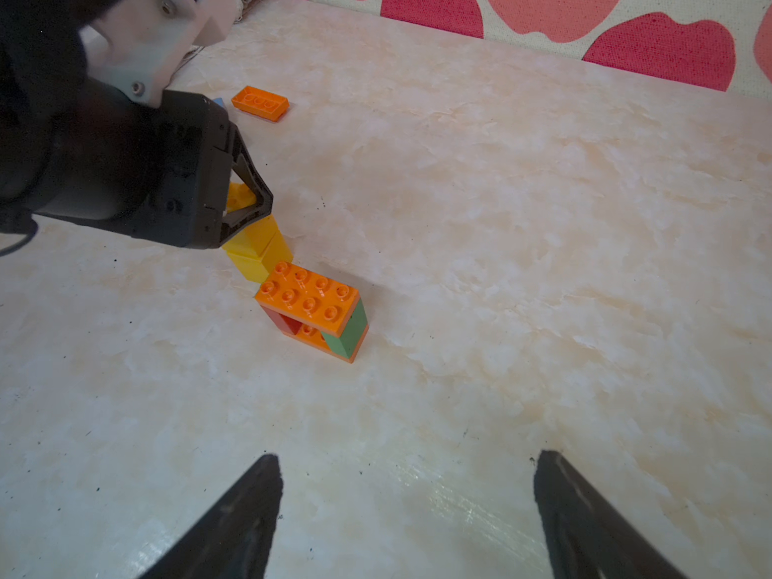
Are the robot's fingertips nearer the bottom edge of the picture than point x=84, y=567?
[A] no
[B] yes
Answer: [A] no
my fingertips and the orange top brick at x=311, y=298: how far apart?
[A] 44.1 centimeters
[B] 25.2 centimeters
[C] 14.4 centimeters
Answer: [C] 14.4 centimeters
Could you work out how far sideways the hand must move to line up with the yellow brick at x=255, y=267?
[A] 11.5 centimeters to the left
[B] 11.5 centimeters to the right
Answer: [A] 11.5 centimeters to the left
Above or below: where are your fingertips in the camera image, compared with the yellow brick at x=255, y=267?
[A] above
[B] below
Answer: [B] below
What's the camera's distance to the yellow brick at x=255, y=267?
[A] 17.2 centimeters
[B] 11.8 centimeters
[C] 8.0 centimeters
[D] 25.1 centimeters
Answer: [D] 25.1 centimeters
